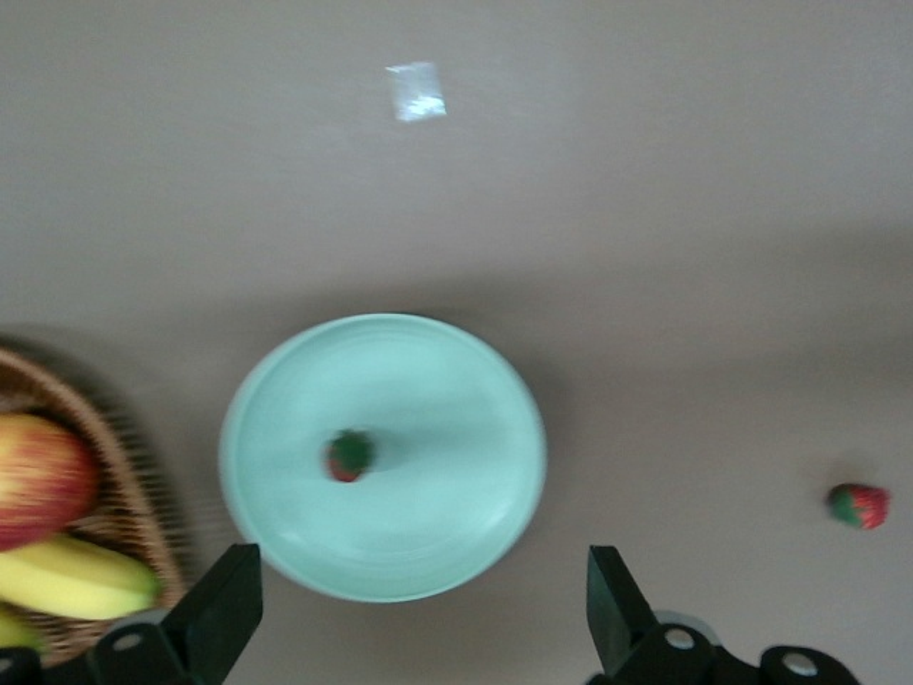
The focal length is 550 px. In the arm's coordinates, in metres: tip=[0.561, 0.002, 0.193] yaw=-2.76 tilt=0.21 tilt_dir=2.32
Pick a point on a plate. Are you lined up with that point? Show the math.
Plate: at (445, 500)
Going straight down, the gripper lands at: (420, 363)
Gap right in the picture: about 0.013 m
Gap up in the picture: about -0.097 m
Picture right, in the arm's axes = (cos(yaw), sin(yaw)) = (cos(-2.76), sin(-2.76)) = (-0.928, -0.372)
Picture up, in the arm's axes = (-sin(yaw), cos(yaw)) = (0.372, -0.928)
Move = gap right * picture right + gap up * picture up = 0.013 * (-0.928, -0.372) + (-0.097) * (0.372, -0.928) = (-0.048, 0.085) m
New position = tip + move = (0.561, 0.002) + (-0.048, 0.085) = (0.513, 0.087) m
Length of the move = sqrt((-0.048)^2 + 0.085^2) = 0.098 m
Lined up (within 0.02 m)? 0.098 >= 0.02, so no
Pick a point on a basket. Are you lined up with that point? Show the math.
Basket: at (134, 520)
Going straight down, the gripper lands at: (420, 363)
Gap right in the picture: about -0.185 m
Gap up in the picture: about -0.090 m
Picture right, in the arm's axes = (cos(yaw), sin(yaw)) = (cos(-2.76), sin(-2.76)) = (-0.928, -0.372)
Picture up, in the arm's axes = (-sin(yaw), cos(yaw)) = (0.372, -0.928)
Move = gap right * picture right + gap up * picture up = -0.185 * (-0.928, -0.372) + (-0.090) * (0.372, -0.928) = (0.138, 0.152) m
New position = tip + move = (0.561, 0.002) + (0.138, 0.152) = (0.699, 0.154) m
Length of the move = sqrt(0.138^2 + 0.152^2) = 0.205 m
Lined up (within 0.02 m)? 0.205 >= 0.02, so no
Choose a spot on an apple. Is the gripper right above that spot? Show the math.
Apple: at (49, 470)
Going straight down, the gripper lands at: (420, 363)
Gap right in the picture: about -0.201 m
Gap up in the picture: about -0.034 m
Picture right, in the arm's axes = (cos(yaw), sin(yaw)) = (cos(-2.76), sin(-2.76)) = (-0.928, -0.372)
Picture up, in the arm's axes = (-sin(yaw), cos(yaw)) = (0.372, -0.928)
Move = gap right * picture right + gap up * picture up = -0.201 * (-0.928, -0.372) + (-0.034) * (0.372, -0.928) = (0.174, 0.106) m
New position = tip + move = (0.561, 0.002) + (0.174, 0.106) = (0.735, 0.108) m
Length of the move = sqrt(0.174^2 + 0.106^2) = 0.204 m
Lined up (within 0.02 m)? 0.204 >= 0.02, so no
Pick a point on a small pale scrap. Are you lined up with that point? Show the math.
Small pale scrap: at (417, 86)
Going straight down, the gripper lands at: (420, 363)
Gap right in the picture: about 0.005 m
Gap up in the picture: about 0.163 m
Picture right, in the arm's axes = (cos(yaw), sin(yaw)) = (cos(-2.76), sin(-2.76)) = (-0.928, -0.372)
Picture up, in the arm's axes = (-sin(yaw), cos(yaw)) = (0.372, -0.928)
Move = gap right * picture right + gap up * picture up = 0.005 * (-0.928, -0.372) + 0.163 * (0.372, -0.928) = (0.056, -0.153) m
New position = tip + move = (0.561, 0.002) + (0.056, -0.153) = (0.617, -0.151) m
Length of the move = sqrt(0.056^2 + (-0.153)^2) = 0.163 m
Lined up (within 0.02 m)? 0.163 >= 0.02, so no
